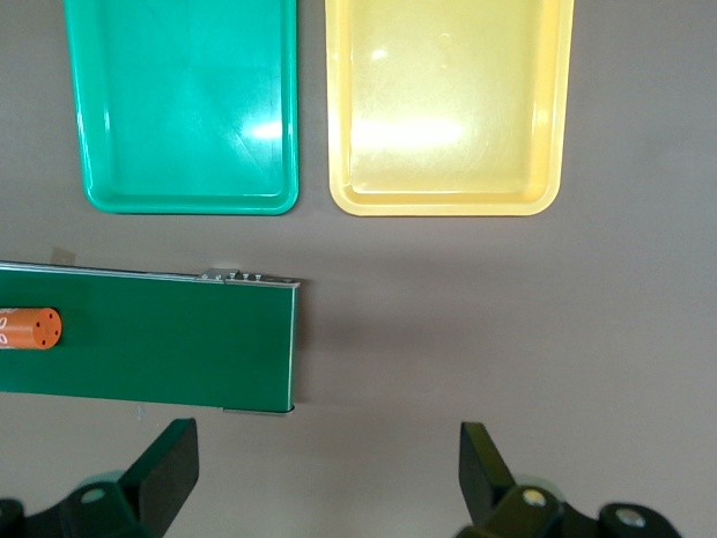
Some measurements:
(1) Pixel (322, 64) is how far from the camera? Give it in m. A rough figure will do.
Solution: 0.51 m.
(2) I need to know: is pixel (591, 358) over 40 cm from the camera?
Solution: Yes.
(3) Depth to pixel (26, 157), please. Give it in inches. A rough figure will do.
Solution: 21 in.
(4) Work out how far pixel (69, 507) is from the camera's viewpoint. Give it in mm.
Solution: 102 mm.
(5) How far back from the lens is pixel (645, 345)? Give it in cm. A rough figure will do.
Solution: 57 cm.
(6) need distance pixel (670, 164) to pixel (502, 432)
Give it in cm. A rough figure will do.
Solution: 39 cm.
